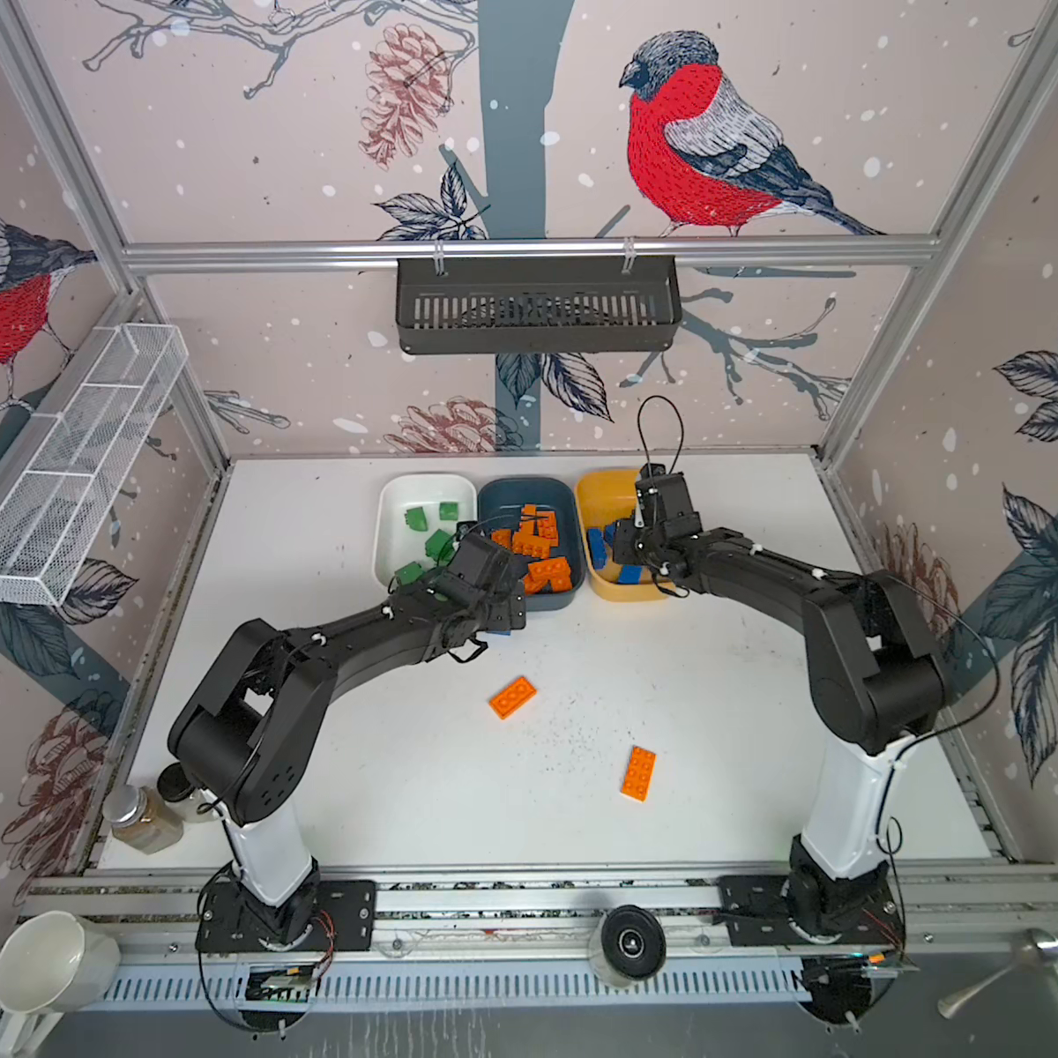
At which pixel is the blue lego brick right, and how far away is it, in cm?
(599, 565), 105.4 cm
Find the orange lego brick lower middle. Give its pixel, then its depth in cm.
(555, 570), 104.1 cm
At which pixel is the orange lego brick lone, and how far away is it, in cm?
(641, 763), 85.6 cm
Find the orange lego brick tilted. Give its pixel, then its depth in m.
(518, 692), 0.920 m
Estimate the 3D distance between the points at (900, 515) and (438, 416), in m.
0.815
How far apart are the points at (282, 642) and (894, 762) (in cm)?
52.9
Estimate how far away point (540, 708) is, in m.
0.914
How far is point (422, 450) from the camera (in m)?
1.270
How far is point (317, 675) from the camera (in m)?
0.485
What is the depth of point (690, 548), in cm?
73.2
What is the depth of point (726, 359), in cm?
112.9
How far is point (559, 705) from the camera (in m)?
0.915
